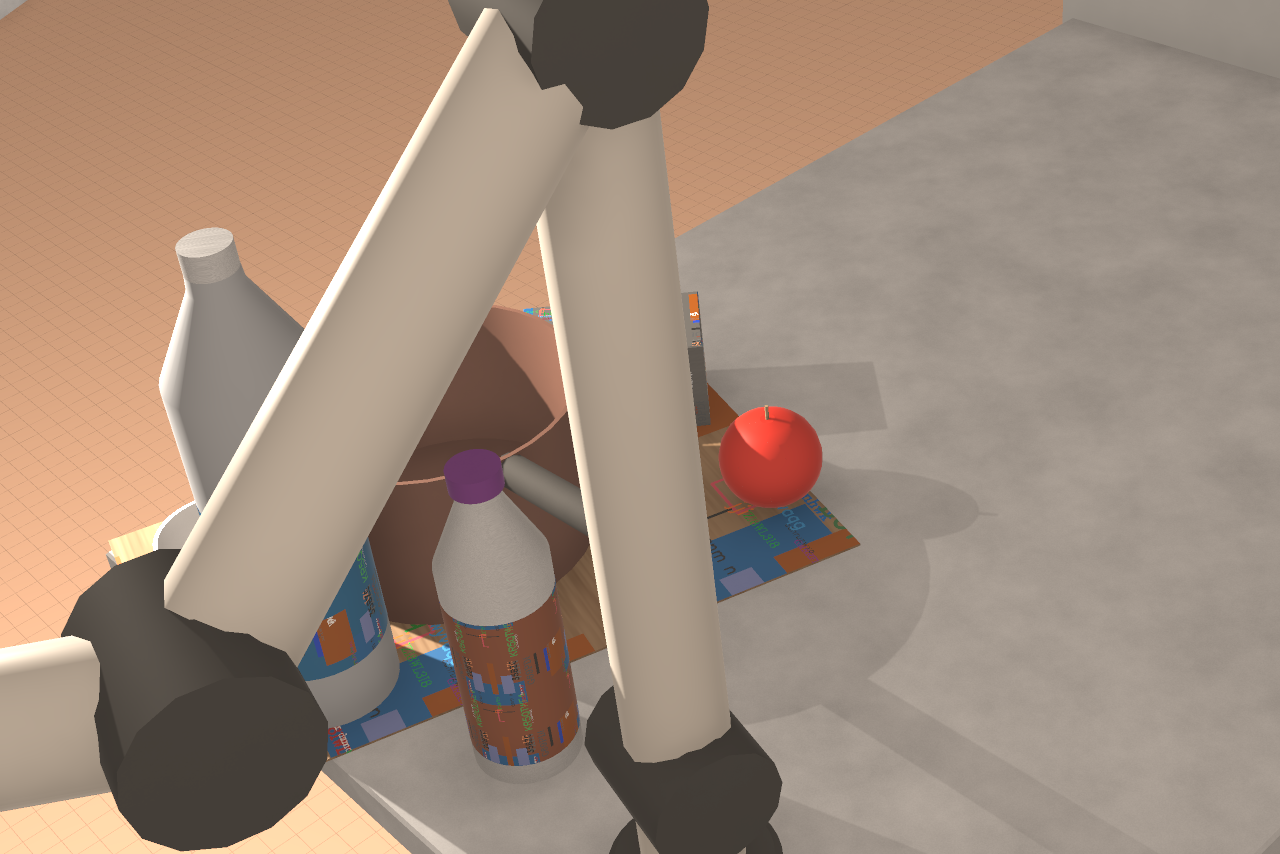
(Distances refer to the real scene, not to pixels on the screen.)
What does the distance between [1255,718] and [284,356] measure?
570 millimetres

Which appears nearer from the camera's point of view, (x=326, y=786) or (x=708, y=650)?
(x=708, y=650)

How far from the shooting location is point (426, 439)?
1294 mm

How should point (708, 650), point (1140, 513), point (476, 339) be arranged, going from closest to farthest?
point (708, 650) → point (1140, 513) → point (476, 339)

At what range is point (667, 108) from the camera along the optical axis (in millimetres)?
3430

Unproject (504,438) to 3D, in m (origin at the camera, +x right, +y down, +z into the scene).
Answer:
(-0.096, 0.008, 1.292)

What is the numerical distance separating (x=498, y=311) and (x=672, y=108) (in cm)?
226.7

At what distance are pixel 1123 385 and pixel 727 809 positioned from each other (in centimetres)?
55.0

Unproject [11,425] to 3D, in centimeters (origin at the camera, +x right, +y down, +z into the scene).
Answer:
(-96.8, -0.2, 279.4)

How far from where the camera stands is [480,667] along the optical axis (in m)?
0.981

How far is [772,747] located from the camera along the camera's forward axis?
1.034 meters

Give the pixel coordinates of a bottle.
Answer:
(504,628)

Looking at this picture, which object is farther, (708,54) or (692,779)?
(708,54)

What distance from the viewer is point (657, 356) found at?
2.368ft

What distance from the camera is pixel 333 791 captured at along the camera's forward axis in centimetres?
210.3

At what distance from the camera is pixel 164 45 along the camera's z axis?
3.933m

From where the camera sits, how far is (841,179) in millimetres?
1556

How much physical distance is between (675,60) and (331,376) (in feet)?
0.547
